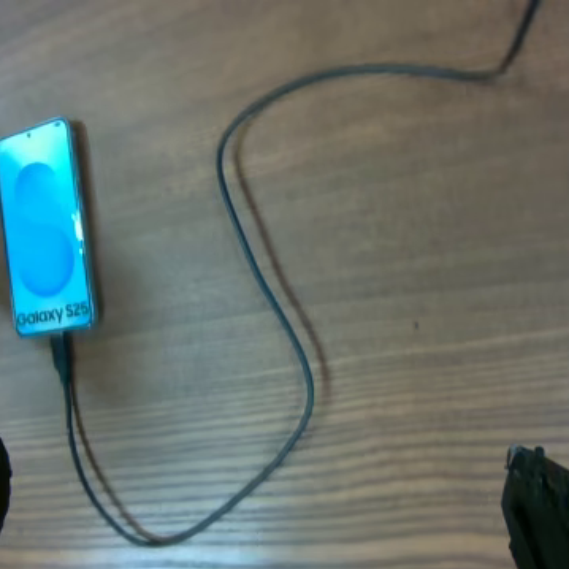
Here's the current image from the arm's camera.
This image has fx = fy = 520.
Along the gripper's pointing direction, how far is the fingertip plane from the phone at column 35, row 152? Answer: 11.7 inches
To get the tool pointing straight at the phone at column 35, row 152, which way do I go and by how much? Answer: Left 6.3 inches and up 0.2 inches
